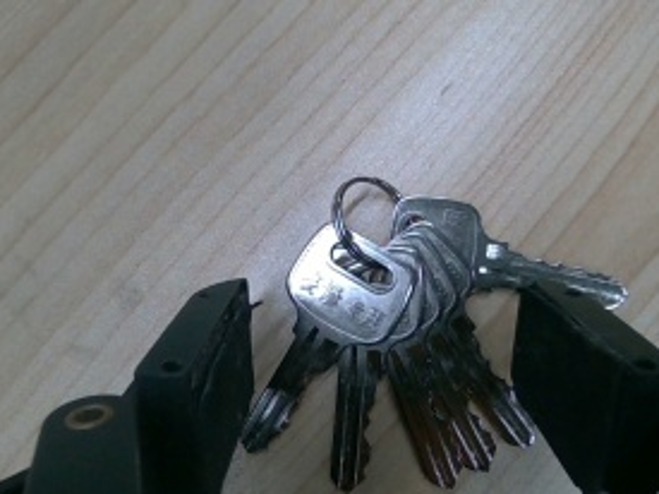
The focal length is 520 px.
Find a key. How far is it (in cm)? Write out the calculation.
Location: (351, 310)
Endpoints: (252, 449), (375, 246)
Span in the image = √((375 − 252)² + (449 − 246)²) = 237 px
True span ≈ 5.1 cm
Depth = focal length × true span ÷ span in the image = 520 × 5.1 ÷ 237 = 11.2 cm
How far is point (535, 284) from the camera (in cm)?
8.8
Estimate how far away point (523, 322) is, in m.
0.089
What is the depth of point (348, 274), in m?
0.114
